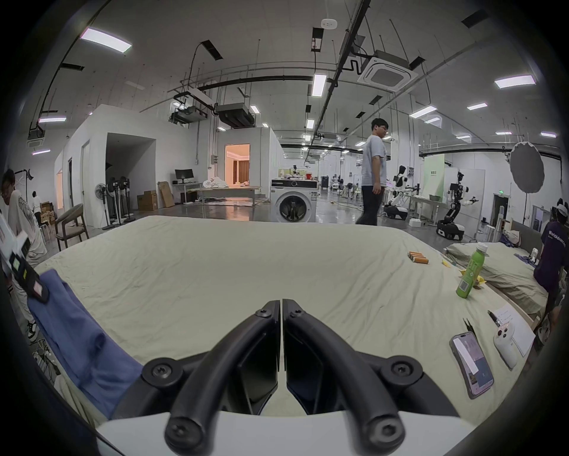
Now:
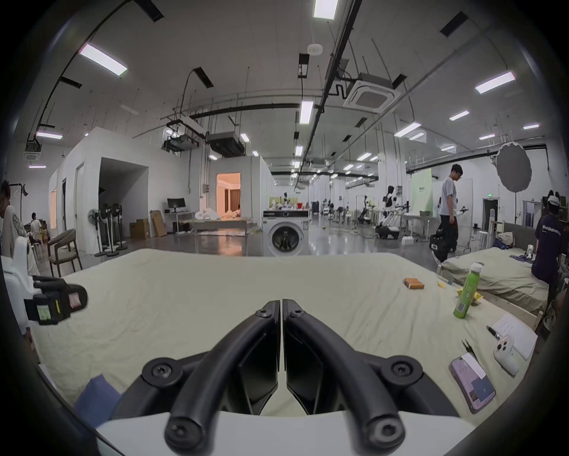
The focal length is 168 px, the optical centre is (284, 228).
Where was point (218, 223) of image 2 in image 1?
[226, 192]
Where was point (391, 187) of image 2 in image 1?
[403, 167]
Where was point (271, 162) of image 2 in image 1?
[281, 135]
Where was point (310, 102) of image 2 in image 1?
[323, 76]
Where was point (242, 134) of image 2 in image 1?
[252, 106]
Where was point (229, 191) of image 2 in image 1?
[238, 162]
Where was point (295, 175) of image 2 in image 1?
[306, 149]
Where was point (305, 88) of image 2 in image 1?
[318, 61]
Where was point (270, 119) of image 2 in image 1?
[282, 91]
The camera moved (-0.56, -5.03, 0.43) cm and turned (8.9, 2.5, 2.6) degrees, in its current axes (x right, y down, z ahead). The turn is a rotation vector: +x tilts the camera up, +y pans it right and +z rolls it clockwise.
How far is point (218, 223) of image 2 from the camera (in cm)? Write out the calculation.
Same point in image 1: (226, 192)
Lens distortion: small
Without the rotation = (226, 192) rotated by (-8.9, -2.5, -2.6) degrees = (218, 221)
Disparity in y = 221 - 223 = -2 px, too small to triangulate
Depth: about 205.1 cm
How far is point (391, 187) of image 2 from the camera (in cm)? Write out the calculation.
Same point in image 1: (403, 167)
Lens distortion: too large to triangulate
Depth: about 418.2 cm
